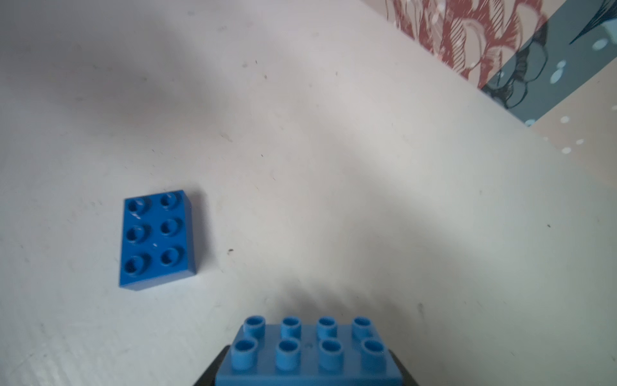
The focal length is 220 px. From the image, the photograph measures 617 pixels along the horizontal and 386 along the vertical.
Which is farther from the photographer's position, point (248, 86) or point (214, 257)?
point (248, 86)

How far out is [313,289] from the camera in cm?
15.3

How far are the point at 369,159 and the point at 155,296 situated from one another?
195 mm

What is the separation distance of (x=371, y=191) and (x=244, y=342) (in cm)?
15.2

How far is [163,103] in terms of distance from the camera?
0.605ft

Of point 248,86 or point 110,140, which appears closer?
point 110,140

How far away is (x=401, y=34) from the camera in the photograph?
1.111 ft

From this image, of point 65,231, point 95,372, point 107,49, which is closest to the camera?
point 95,372

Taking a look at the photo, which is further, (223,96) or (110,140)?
(223,96)

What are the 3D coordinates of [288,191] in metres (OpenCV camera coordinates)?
(-0.017, 0.000, 0.178)

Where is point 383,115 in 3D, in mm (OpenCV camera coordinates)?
(84, -81, 246)

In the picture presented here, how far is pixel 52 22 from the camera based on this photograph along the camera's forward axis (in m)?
0.191

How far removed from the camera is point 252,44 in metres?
0.241

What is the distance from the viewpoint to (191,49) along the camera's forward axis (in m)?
0.217

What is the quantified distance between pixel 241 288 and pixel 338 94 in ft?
0.669

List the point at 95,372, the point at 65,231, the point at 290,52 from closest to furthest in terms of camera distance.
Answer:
the point at 95,372 → the point at 65,231 → the point at 290,52

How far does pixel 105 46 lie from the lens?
7.65 inches

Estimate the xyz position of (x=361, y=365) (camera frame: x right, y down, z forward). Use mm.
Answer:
(20, 61, 82)

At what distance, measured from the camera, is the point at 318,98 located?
0.760ft

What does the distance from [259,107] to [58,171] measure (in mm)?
149

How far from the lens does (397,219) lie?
19.3 cm

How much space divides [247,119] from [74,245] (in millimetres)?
142

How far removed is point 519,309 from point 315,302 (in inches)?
7.16
